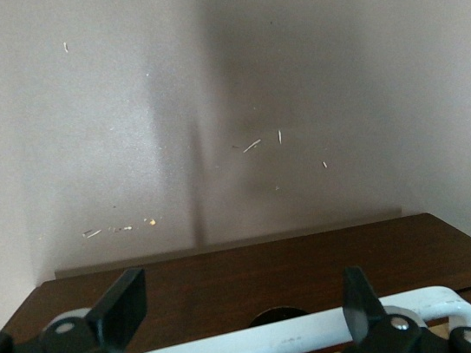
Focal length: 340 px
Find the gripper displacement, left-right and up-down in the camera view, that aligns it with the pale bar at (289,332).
2.1 cm right and 1.6 cm down.

